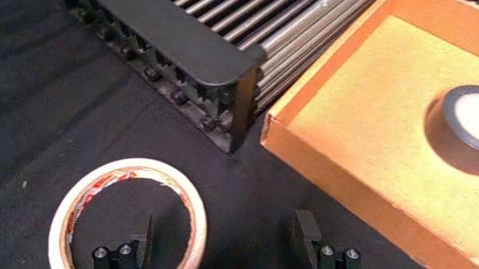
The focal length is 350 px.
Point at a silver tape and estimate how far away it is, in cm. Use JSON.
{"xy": [469, 128], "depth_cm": 22.6}
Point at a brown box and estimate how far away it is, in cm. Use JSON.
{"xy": [370, 97], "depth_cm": 27.3}
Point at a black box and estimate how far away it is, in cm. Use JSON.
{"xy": [147, 22], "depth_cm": 19.7}
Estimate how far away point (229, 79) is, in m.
0.172
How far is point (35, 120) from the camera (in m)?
0.266
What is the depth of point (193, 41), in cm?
18.8
